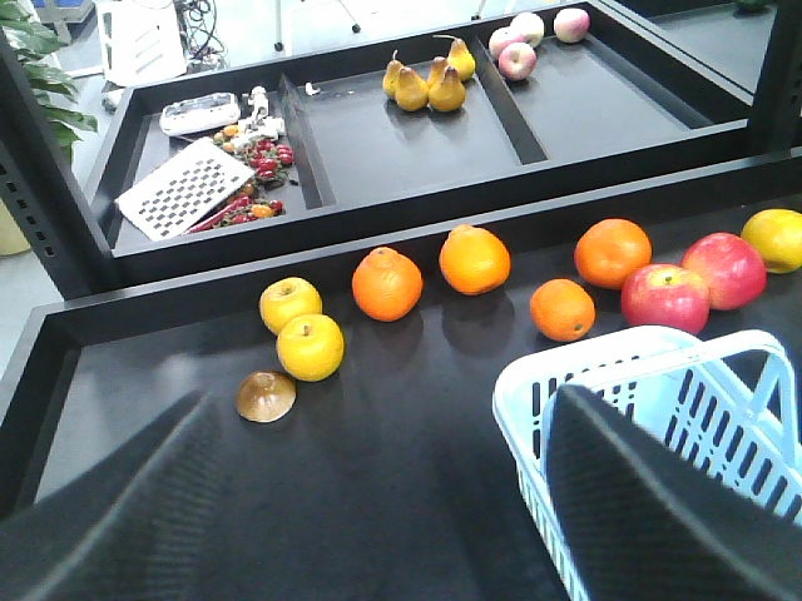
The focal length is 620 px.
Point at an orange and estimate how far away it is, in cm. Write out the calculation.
Position in the image: (474, 259)
Edge pixels: (449, 236), (499, 286)
Span in pixels = sqrt((499 - 449)^2 + (286 - 236)^2) = 71 px
True span ≈ 9.1 cm
Depth = focal length * true span / span in pixels = 620 * 9.1 / 71 = 79.5 cm
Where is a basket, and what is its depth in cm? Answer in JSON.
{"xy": [714, 420], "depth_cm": 53.1}
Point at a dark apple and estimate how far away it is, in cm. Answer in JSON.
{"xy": [661, 293], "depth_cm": 69.1}
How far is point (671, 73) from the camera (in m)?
1.216
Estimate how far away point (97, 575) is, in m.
0.068
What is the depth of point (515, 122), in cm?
118.0
